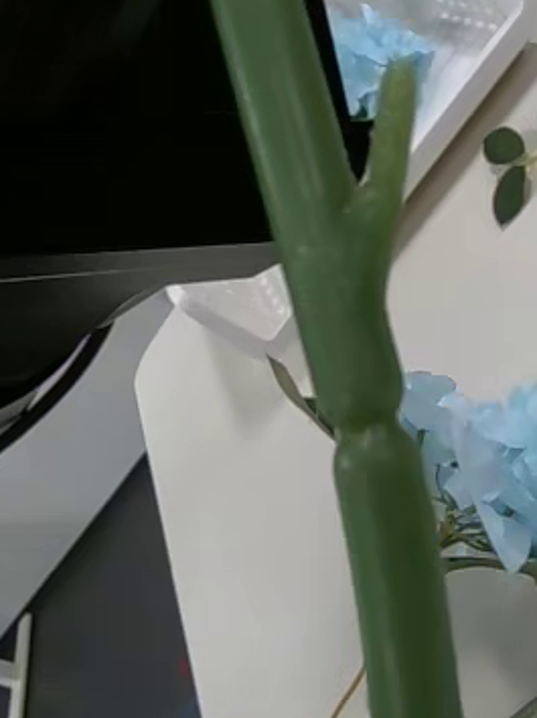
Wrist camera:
**Question:** Is point (209, 479) less than 40 cm out from the lens? (yes/no)
**Answer:** No.

**Question:** Which is farther away in this picture, point (223, 712) or point (414, 211)?
**Answer:** Between point (414, 211) and point (223, 712), the one that lies farther from the camera is point (414, 211).

**Question:** I'm wondering how far point (223, 712) is from point (209, 479). A rough figure will do.
**Answer:** The Euclidean distance from point (209, 479) to point (223, 712) measures 24 cm.

**Question:** How far off is point (78, 648) from whoever took this picture? A rough figure will do.
**Answer:** The range from the camera to point (78, 648) is 277 cm.

**Question:** Is the camera more than 50 cm away from point (236, 325)? (yes/no)
**Answer:** Yes.

